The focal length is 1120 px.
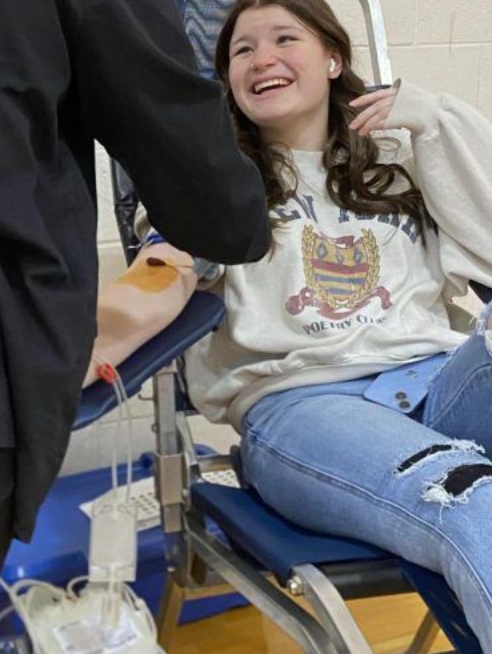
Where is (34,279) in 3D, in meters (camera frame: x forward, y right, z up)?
(0.86, -0.17, 0.04)

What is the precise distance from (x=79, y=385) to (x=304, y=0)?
2.94ft

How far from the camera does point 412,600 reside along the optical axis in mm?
2093

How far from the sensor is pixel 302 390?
1494 millimetres

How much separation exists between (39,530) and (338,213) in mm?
698

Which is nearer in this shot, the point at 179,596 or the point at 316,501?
the point at 316,501

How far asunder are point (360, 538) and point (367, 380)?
302 mm

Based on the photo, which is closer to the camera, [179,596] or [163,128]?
[163,128]

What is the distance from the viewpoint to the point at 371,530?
123 cm

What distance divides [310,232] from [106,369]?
20.1 inches

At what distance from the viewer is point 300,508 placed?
1336mm

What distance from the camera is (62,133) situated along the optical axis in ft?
3.12

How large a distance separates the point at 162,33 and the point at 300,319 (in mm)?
693

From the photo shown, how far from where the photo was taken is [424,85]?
7.62 feet

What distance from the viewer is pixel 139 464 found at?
2059 millimetres

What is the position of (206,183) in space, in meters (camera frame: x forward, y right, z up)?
(0.97, -0.04, 0.13)

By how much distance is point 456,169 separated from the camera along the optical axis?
1.56m

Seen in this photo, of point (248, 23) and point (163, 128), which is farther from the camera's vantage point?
point (248, 23)

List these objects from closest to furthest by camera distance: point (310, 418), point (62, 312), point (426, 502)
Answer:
point (62, 312), point (426, 502), point (310, 418)

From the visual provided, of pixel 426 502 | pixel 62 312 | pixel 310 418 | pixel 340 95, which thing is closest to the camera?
pixel 62 312

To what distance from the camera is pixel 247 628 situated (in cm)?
204

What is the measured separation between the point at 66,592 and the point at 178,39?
860 millimetres

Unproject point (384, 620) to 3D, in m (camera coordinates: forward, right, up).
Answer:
(2.02, 0.24, -0.51)
